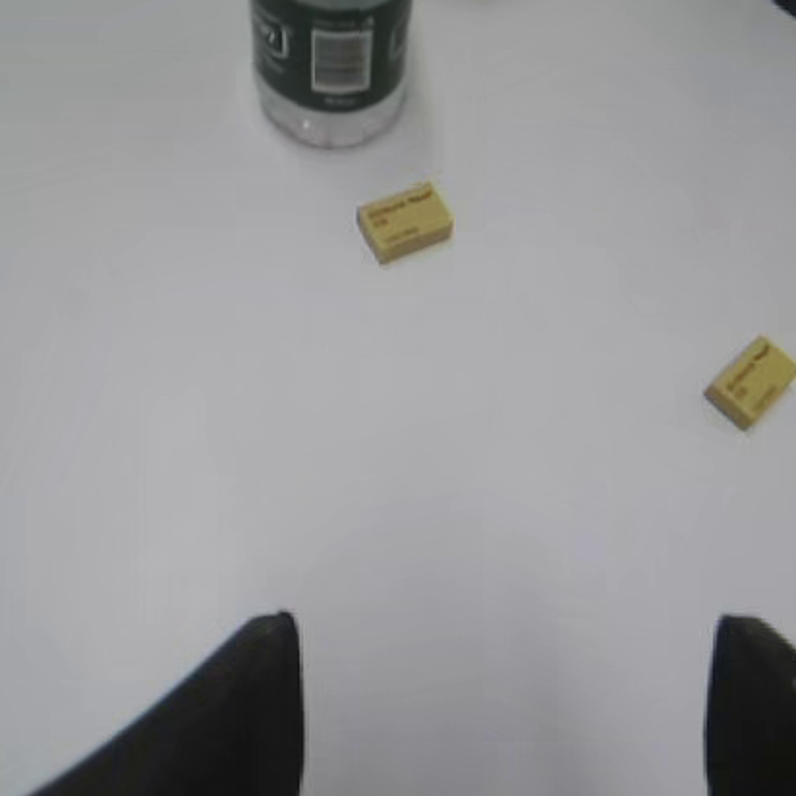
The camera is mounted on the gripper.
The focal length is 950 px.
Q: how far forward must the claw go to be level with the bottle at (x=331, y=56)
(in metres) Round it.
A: Measured along the approach axis, the fingertips are short of the bottle at (x=331, y=56) by 0.25 metres.
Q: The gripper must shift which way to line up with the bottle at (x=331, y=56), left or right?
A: With the gripper as reference, the bottle at (x=331, y=56) sits to the left.
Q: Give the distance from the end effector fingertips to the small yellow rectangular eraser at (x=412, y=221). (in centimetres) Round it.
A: The small yellow rectangular eraser at (x=412, y=221) sits 27 centimetres from the gripper's fingertips.
